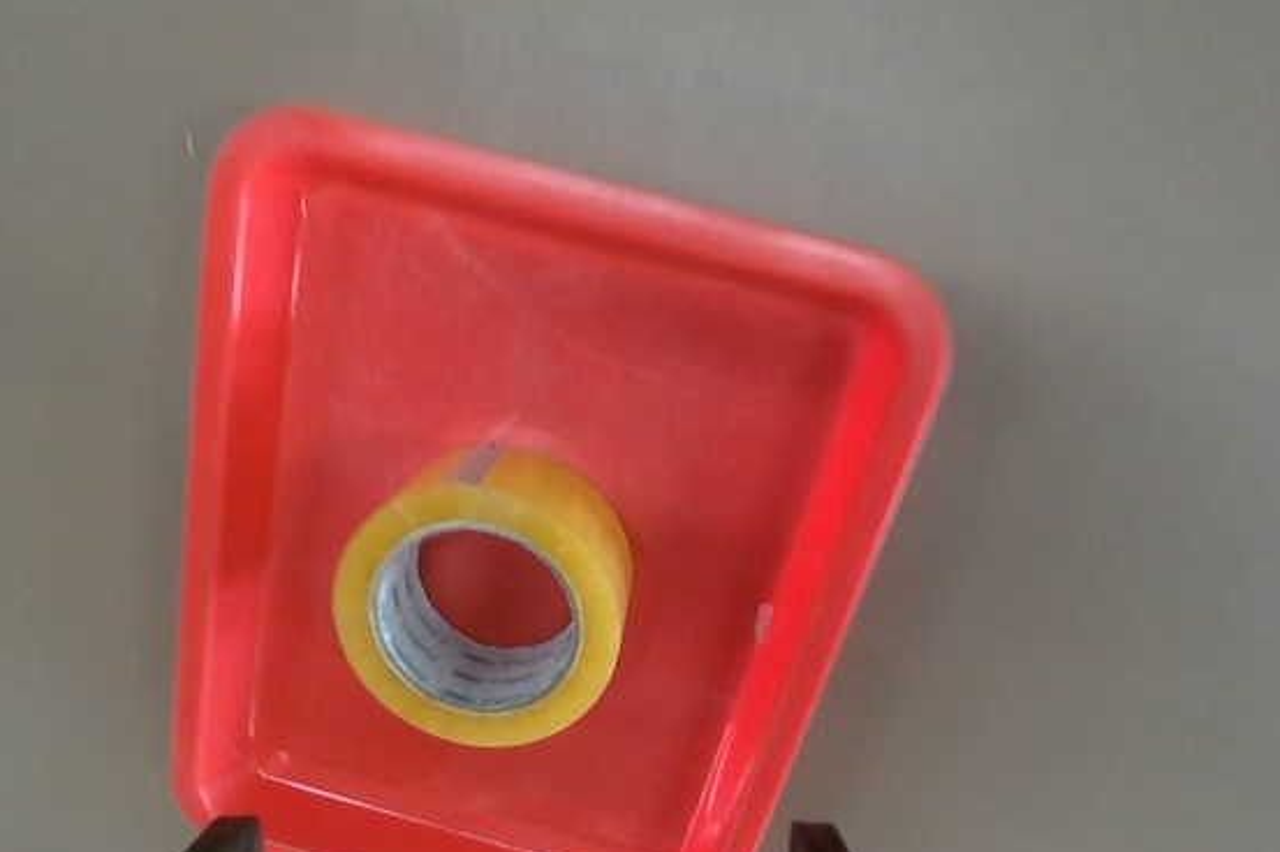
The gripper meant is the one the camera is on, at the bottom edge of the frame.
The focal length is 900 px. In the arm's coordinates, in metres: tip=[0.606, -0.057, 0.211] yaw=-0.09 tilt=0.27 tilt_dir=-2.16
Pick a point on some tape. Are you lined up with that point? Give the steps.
Tape: pixel (477, 693)
Going straight down, the gripper lands at: (630, 482)
Error right in the image ≈ -0.059 m
Error up in the image ≈ -0.081 m
Image right, in the arm's axes = (cos(yaw), sin(yaw)) = (cos(-0.09), sin(-0.09)) = (0.996, -0.090)
Image up, in the arm's axes = (-sin(yaw), cos(yaw)) = (0.090, 0.996)
Move = error right × image right + error up × image up = -0.059 × (0.996, -0.090) + (-0.081) × (0.090, 0.996) = (-0.066, -0.075) m
Target = tip + move = (0.606, -0.057) + (-0.066, -0.075) = (0.540, -0.132) m
Length of the move = √((-0.066)² + (-0.075)²) = 0.100 m
Lined up (within 0.02 m)? 0.100 ≥ 0.02, so no
